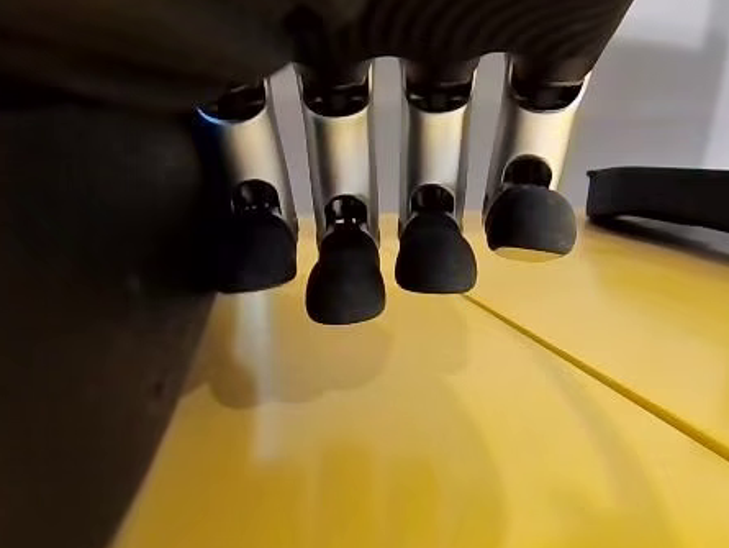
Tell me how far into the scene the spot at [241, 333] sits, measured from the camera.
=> roughly 154 mm
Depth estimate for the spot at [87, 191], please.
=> roughly 70 mm
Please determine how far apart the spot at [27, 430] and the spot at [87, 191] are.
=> roughly 31 mm
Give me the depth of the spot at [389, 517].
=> roughly 81 mm
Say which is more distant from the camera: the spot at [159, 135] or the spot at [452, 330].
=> the spot at [452, 330]
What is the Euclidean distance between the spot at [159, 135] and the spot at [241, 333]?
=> roughly 79 mm
